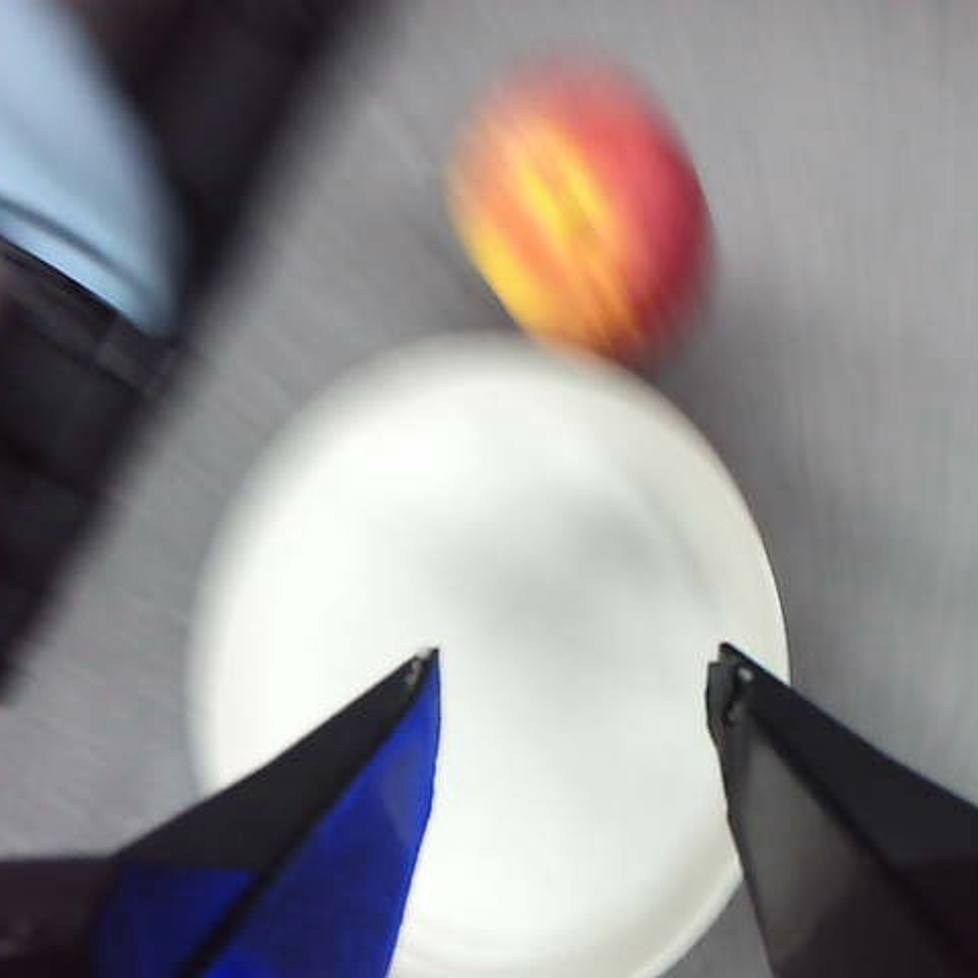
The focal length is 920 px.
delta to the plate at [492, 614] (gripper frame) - left 0.03 m, down 0.08 m and forward 0.17 m
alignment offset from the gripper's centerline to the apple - right 0.00 m and up 0.06 m
